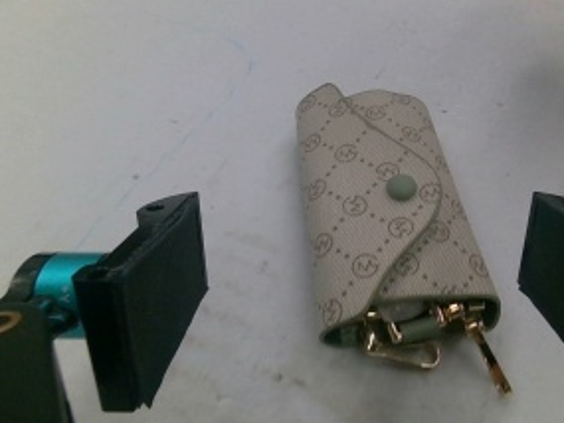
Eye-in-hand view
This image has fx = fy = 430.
I'm curious, is the beige monogram-patterned pouch wider than 4 cm? Yes.
The round green snap is the goal: which vertical direction on screen gets the beige monogram-patterned pouch there? Up.
With the wrist camera held in place, toward which side should the round green snap be moved to centre it horizontally in the image? Left.
